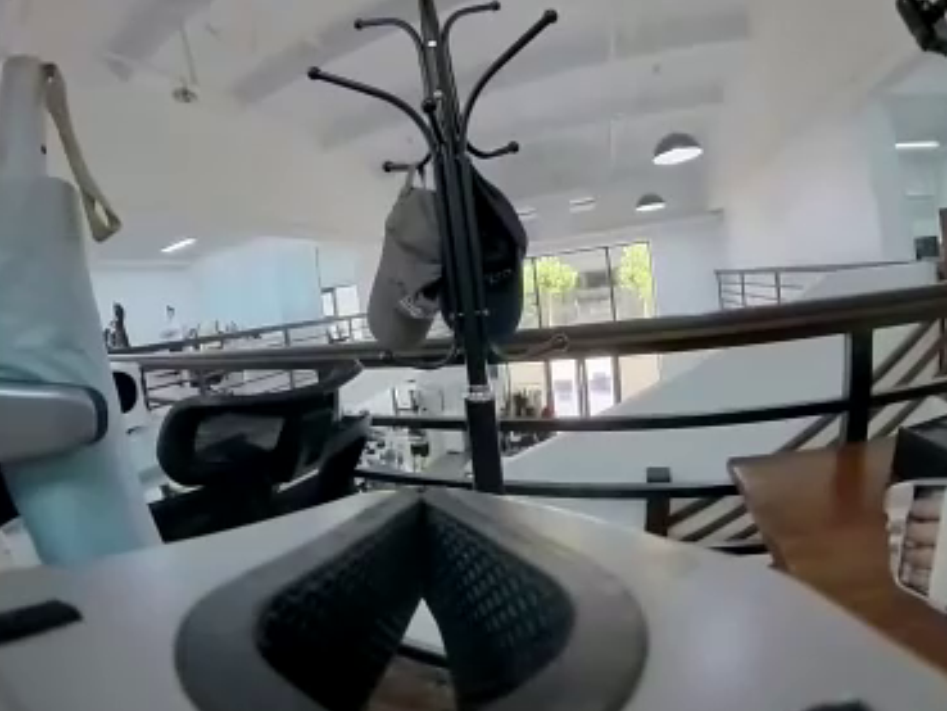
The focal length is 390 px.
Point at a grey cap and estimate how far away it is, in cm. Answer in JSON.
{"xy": [401, 311], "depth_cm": 57.0}
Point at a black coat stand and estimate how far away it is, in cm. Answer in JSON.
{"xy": [442, 119], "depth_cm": 52.1}
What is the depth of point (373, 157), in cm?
562.5
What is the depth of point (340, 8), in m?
2.872
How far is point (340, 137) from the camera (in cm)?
503.2
